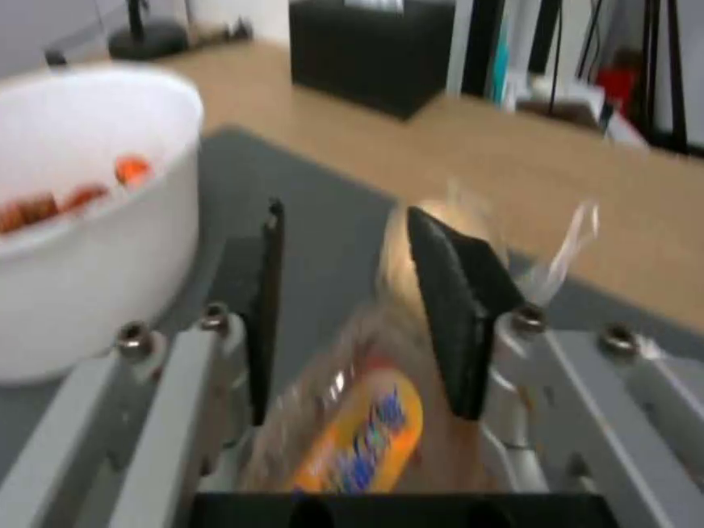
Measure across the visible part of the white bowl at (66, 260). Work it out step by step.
Physical size ≈ 22.3 cm
Opposite edges: (66, 72), (66, 369)
Size in the image = 369 - 72 = 297 px
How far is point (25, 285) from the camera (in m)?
0.208
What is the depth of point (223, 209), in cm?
38.2
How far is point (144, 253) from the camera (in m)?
0.253
